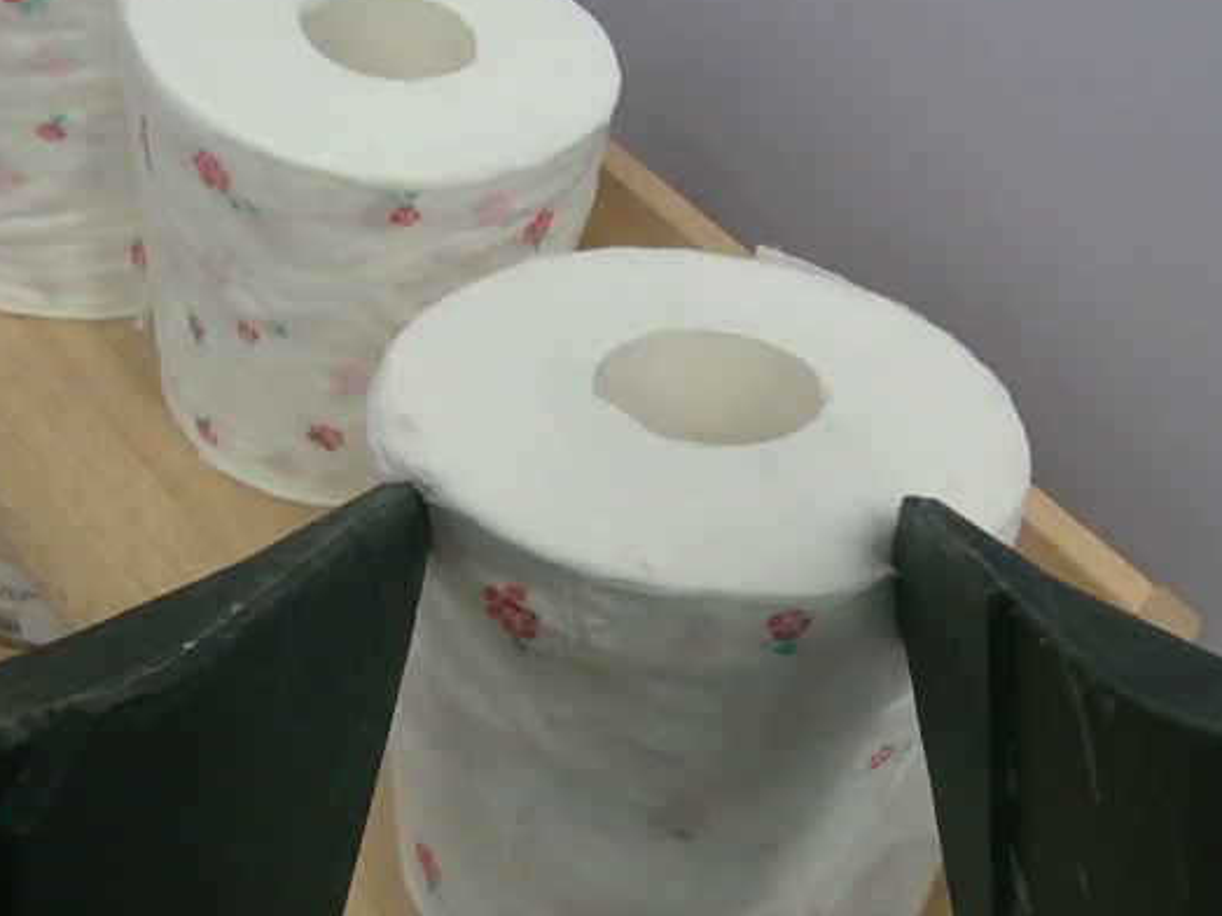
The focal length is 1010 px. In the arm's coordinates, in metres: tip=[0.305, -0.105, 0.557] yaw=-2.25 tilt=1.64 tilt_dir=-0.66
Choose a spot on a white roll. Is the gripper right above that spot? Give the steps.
White roll: pixel (685, 580)
Going straight down, the gripper lands at: (653, 510)
Gap right in the picture ≈ 0.002 m
Gap up in the picture ≈ -0.019 m
Picture right, in the arm's axes = (cos(yaw), sin(yaw)) = (cos(-2.25), sin(-2.25)) = (-0.628, -0.778)
Picture up, in the arm's axes = (-sin(yaw), cos(yaw)) = (0.778, -0.628)
Move = gap right * picture right + gap up * picture up = 0.002 * (-0.628, -0.778) + (-0.019) * (0.778, -0.628) = (-0.016, 0.010) m
New position = tip + move = (0.305, -0.105) + (-0.016, 0.010) = (0.289, -0.095) m
Distance to move = sqrt((-0.016)^2 + 0.010^2) = 0.019 m
Lined up (within 0.02 m)? 0.019 < 0.02, so yes
